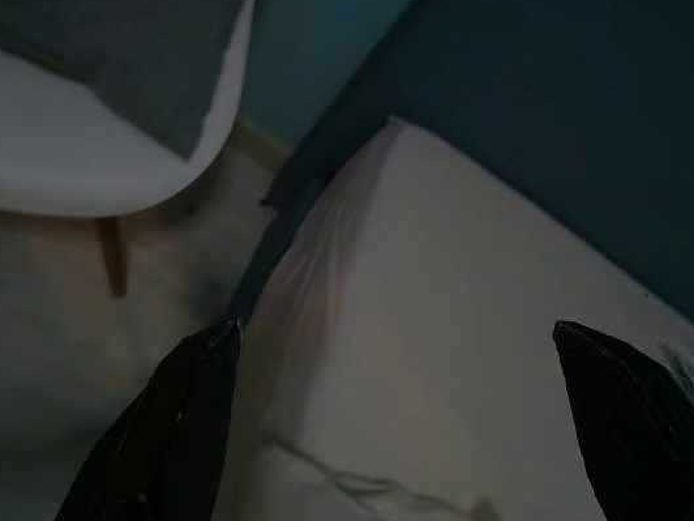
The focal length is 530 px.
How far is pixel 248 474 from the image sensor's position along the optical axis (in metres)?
0.397

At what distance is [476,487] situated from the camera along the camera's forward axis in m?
0.467

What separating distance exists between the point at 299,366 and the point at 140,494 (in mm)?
394

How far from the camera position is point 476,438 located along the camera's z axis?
49.4 centimetres

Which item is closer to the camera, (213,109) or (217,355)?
(217,355)

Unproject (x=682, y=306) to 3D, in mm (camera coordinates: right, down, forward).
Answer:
(562, 76, 860)

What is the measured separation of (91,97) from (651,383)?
47.3cm

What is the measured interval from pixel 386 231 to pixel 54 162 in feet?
1.029

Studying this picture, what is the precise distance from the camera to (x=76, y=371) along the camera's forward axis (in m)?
0.810

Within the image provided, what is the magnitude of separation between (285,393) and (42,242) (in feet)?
1.965

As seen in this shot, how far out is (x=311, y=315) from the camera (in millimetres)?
493

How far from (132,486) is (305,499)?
32.9 centimetres

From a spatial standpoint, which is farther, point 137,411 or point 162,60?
point 162,60

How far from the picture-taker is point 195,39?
0.426 meters

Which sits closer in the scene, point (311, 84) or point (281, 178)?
point (311, 84)

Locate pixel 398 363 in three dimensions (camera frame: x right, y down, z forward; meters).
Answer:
(0.047, 0.095, 0.485)

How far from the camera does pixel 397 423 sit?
1.487 ft

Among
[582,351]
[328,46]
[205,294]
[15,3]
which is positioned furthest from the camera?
[205,294]

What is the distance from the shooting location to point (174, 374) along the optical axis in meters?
0.086

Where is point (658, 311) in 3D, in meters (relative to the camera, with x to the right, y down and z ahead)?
(0.508, 0.083, 0.840)

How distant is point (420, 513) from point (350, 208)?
12.64 inches

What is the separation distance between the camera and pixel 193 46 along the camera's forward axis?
1.397 feet

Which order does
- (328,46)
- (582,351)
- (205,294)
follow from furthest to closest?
1. (205,294)
2. (328,46)
3. (582,351)
